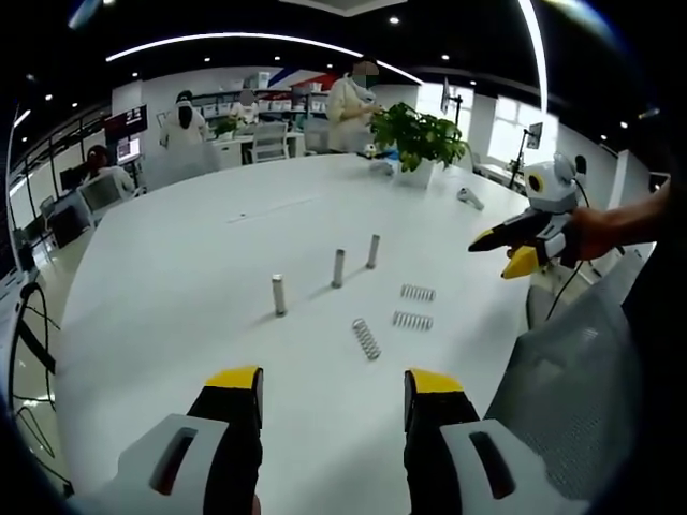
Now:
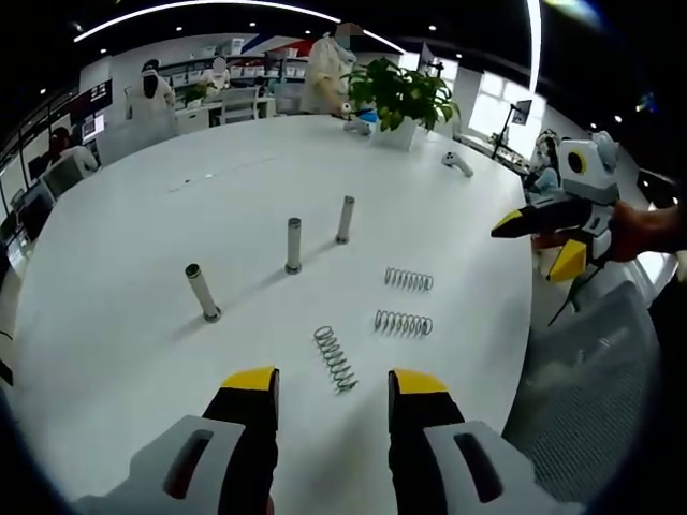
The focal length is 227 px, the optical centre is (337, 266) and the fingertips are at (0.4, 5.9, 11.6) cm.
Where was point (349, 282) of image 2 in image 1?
[375, 294]
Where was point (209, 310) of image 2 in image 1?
[281, 308]
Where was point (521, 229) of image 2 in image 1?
[493, 243]
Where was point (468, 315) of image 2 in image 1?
[462, 318]
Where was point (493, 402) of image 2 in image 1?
[482, 381]
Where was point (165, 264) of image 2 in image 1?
[227, 279]
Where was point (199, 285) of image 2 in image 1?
[279, 289]
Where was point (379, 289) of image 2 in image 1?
[396, 299]
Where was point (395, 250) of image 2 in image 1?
[410, 271]
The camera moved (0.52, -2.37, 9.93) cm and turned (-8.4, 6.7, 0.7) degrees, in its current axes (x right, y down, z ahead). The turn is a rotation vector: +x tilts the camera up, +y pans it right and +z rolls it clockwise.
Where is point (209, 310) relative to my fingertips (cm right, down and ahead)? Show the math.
Same point in image 1: (281, 308)
Lens distortion: too large to triangulate
Estimated depth ≈ 16.4 cm
Right of the camera ≈ -10.5 cm
Down from the camera ≈ 3.6 cm
From the fingertips = (right, down, depth) - fingertips = (-10.5, 3.6, 16.4) - (0.4, 5.9, 11.6) = (-10.9, -2.3, 4.8) cm
If I closed now, would that point be between the fingertips? no
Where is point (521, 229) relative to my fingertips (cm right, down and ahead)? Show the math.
Same point in image 1: (493, 243)
Lens distortion: too large to triangulate
Estimated depth ≈ 19.6 cm
Right of the camera ≈ 21.2 cm
Down from the camera ≈ -4.3 cm
From the fingertips = (right, down, depth) - fingertips = (21.2, -4.3, 19.6) - (0.4, 5.9, 11.6) = (20.8, -10.2, 8.0) cm
If I closed now, would that point be between the fingertips? no
